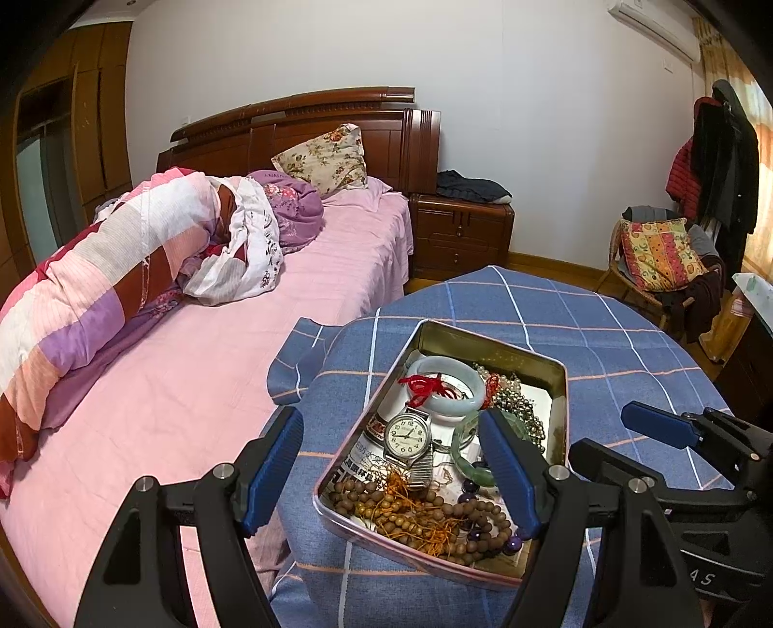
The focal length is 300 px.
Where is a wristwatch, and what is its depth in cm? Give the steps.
Location: (409, 433)
Edges: (383, 448), (432, 448)
Apparent span = 432 - 383 = 49 px
Real span ≈ 3.6 cm
Depth = focal length * real span / apparent span = 300 * 3.6 / 49 = 22.0 cm
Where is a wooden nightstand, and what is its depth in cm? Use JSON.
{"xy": [457, 236], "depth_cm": 142.9}
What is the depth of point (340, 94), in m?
1.22
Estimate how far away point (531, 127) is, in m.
1.29
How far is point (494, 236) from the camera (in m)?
1.39
